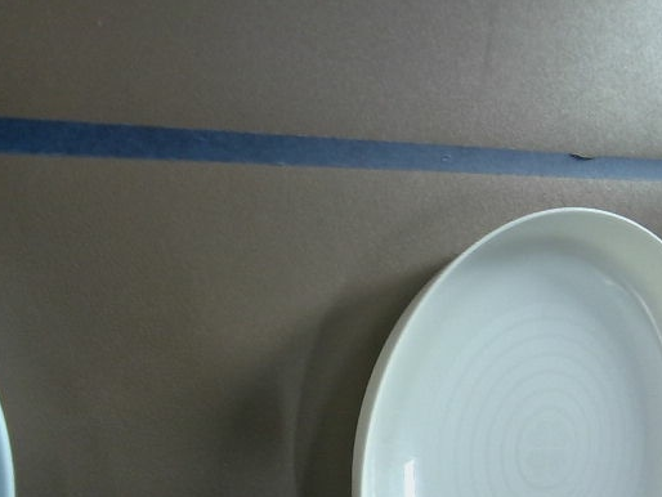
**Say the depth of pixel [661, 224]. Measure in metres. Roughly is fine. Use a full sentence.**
In this image, the depth of pixel [661, 224] is roughly 0.28 m.

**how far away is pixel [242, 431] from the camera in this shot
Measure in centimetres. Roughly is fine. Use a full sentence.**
Pixel [242, 431] lies at roughly 19 cm from the camera.

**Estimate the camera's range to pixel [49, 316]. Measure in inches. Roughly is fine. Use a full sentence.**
Seen from the camera, pixel [49, 316] lies at a depth of 7 in.

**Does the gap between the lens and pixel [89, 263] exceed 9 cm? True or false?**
True.

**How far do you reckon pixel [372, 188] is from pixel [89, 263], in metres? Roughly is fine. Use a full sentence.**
In the real scene, pixel [372, 188] and pixel [89, 263] are separated by 0.10 m, point to point.

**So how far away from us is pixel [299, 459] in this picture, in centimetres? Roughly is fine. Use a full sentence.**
Along the camera's viewing axis, pixel [299, 459] is 20 cm out.

